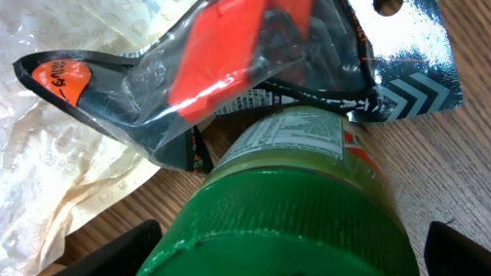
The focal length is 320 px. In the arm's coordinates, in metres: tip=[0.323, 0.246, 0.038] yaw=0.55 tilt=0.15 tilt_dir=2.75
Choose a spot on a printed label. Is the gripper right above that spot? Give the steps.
Printed label: pixel (64, 75)
Spot straight below the gripper: (304, 166)
Error right in the image ≈ -0.075 m
Error up in the image ≈ 0.045 m
Image right, in the arm's axes = (cos(yaw), sin(yaw)) = (cos(0.55), sin(0.55)) = (0.853, 0.523)
Image up, in the arm's axes = (-sin(yaw), cos(yaw)) = (-0.523, 0.853)
Move = error right × image right + error up × image up = -0.075 × (0.853, 0.523) + 0.045 × (-0.523, 0.853) = (-0.088, -0.001) m
New position = tip + move = (0.323, 0.246) + (-0.088, -0.001) = (0.235, 0.245) m
Length of the move = √((-0.088)² + (-0.001)²) = 0.088 m
Lined up (within 0.02 m)? 0.088 ≥ 0.02, so no
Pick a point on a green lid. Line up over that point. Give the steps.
Green lid: pixel (279, 233)
Spot straight below the gripper: (304, 166)
Error right in the image ≈ 0.001 m
Error up in the image ≈ 0.024 m, after correcting for the viewing angle (in raw pixels, the point is below the landing spot)
Image right, in the arm's axes = (cos(yaw), sin(yaw)) = (cos(0.55), sin(0.55)) = (0.853, 0.523)
Image up, in the arm's axes = (-sin(yaw), cos(yaw)) = (-0.523, 0.853)
Move = error right × image right + error up × image up = 0.001 × (0.853, 0.523) + 0.024 × (-0.523, 0.853) = (-0.012, 0.021) m
New position = tip + move = (0.323, 0.246) + (-0.012, 0.021) = (0.311, 0.267) m
Length of the move = √((-0.012)² + 0.021²) = 0.024 m
Lined up to begin with (within 0.02 m)? 0.024 ≥ 0.02, so no
